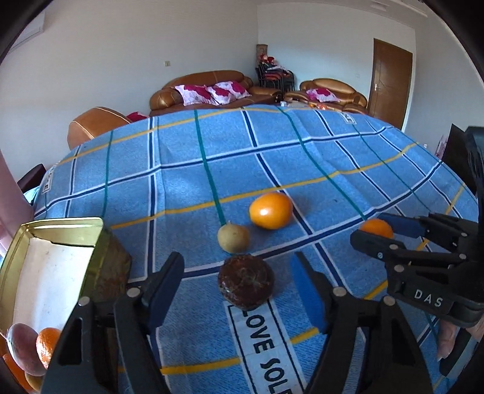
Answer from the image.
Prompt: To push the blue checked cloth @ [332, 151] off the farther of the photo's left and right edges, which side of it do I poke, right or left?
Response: right

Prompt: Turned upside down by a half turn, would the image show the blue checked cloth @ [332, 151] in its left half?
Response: yes

